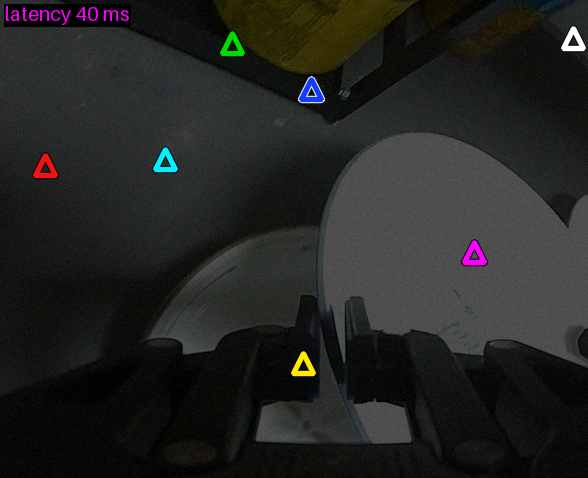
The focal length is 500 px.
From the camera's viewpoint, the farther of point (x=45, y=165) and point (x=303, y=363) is point (x=45, y=165).
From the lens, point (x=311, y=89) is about ten inches away.
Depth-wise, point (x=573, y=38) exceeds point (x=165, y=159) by eight inches.
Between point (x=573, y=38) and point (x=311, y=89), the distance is fourteen inches.
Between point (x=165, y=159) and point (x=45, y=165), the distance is two inches.
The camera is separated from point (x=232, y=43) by nine inches.
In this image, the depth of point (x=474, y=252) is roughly eight inches.
